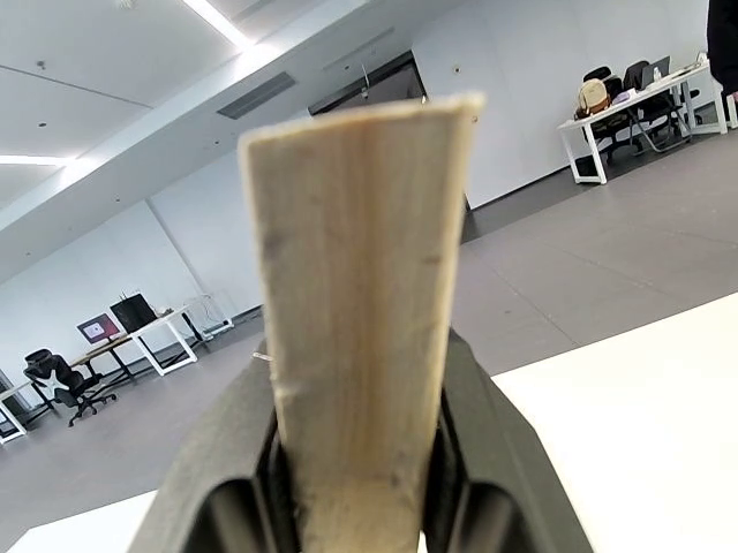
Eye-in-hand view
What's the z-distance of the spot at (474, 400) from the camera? 2.5 inches or so.
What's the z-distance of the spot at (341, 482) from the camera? 2.4 inches or so.
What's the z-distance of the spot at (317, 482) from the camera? 2.4 inches or so.
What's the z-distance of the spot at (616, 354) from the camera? 16.7 inches or so.
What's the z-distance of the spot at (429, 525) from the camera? 2.5 inches or so.
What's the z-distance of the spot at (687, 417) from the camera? 12.4 inches or so.
